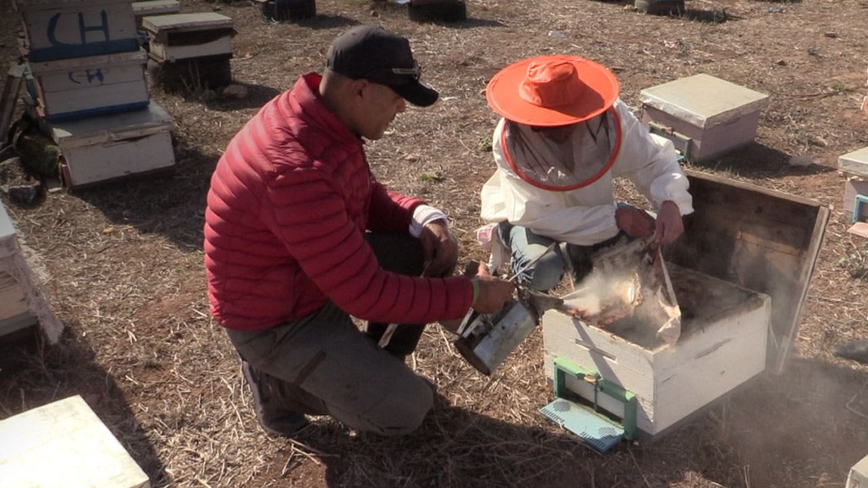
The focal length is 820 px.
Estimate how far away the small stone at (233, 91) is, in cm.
670.3
